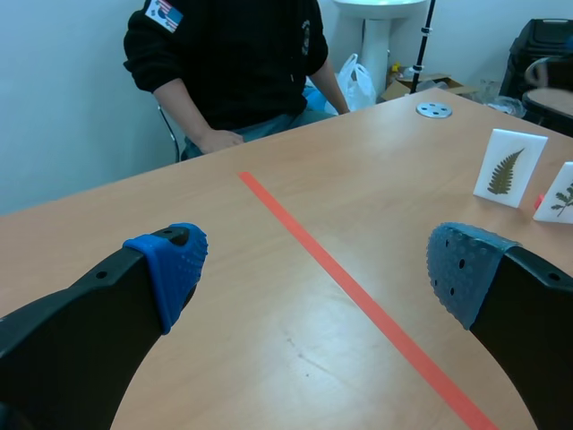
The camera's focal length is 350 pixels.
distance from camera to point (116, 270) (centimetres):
9
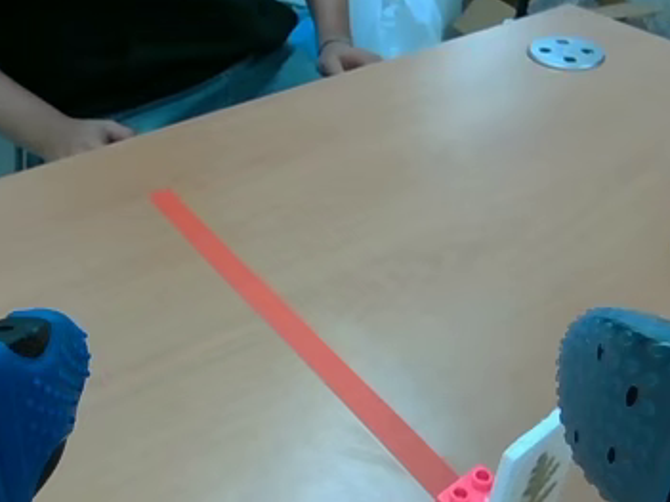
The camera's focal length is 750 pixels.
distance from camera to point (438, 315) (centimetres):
49
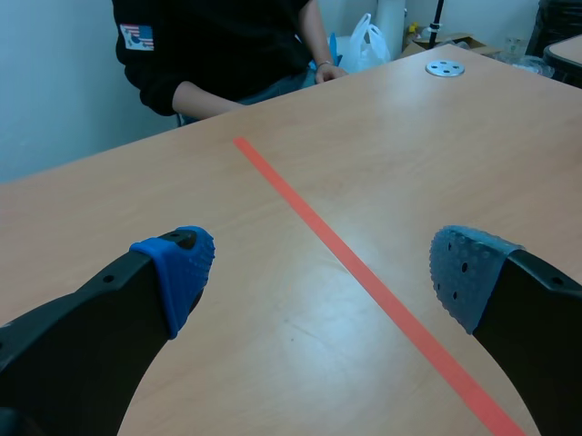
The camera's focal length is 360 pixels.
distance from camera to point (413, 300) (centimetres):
35
